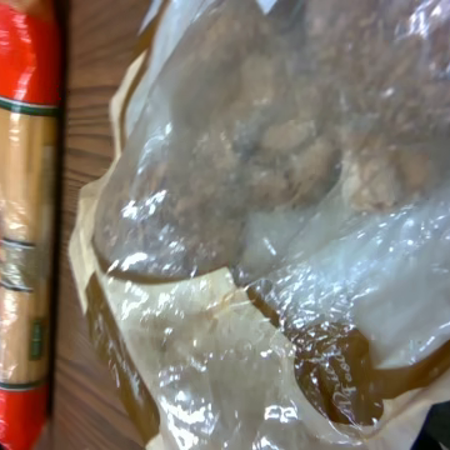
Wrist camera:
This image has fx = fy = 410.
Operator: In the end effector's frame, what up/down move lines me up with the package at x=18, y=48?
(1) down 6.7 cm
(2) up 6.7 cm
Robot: 2
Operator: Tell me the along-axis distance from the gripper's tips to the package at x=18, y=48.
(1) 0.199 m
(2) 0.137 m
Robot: 2
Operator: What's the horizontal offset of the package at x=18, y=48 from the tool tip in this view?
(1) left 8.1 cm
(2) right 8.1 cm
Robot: 1
